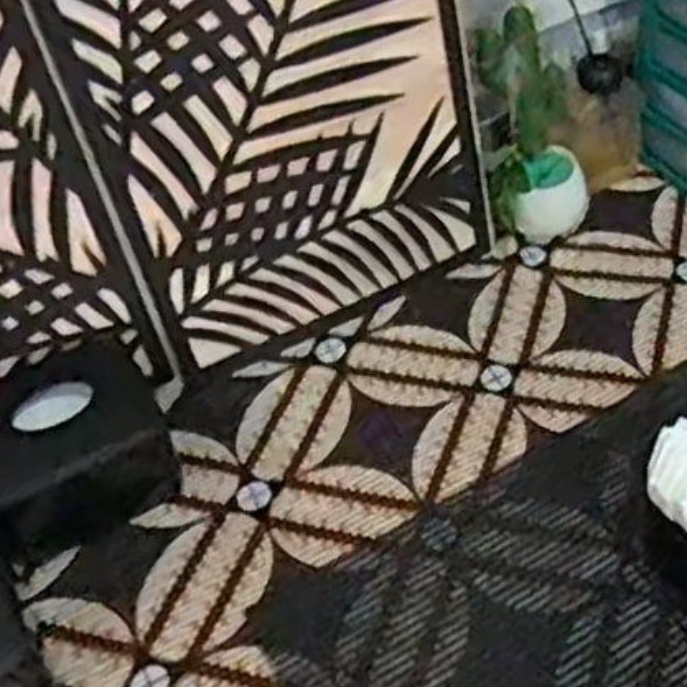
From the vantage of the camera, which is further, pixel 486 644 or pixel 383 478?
pixel 383 478

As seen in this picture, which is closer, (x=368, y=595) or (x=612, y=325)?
(x=368, y=595)

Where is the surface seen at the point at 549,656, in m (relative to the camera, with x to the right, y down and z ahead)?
(0.134, 0.202, 0.651)

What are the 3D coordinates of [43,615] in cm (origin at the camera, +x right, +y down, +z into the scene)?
(-20.1, 18.5, 74.1)

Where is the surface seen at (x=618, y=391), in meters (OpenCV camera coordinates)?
(0.221, 0.039, 0.793)

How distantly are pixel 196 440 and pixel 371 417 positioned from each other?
0.447ft

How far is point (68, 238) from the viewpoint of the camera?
0.762 m

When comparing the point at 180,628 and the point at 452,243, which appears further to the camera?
the point at 452,243

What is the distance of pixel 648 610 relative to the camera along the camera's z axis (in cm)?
65.4

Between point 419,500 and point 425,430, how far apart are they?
0.208 feet

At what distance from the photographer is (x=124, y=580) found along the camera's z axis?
77.3 cm

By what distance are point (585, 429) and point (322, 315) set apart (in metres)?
0.250

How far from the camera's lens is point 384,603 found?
0.698 meters

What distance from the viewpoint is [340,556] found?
73.2cm

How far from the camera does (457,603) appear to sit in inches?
27.15

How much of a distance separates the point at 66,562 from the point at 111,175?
0.907 feet

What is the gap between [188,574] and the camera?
2.461ft

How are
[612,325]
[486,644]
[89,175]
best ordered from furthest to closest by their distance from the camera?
1. [612,325]
2. [89,175]
3. [486,644]

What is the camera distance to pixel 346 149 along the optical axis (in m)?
0.814

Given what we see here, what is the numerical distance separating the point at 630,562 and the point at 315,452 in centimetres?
25.8

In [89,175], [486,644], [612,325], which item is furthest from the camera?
[612,325]

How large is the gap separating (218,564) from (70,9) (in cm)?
39.0

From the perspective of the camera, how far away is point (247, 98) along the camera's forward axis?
0.758 metres
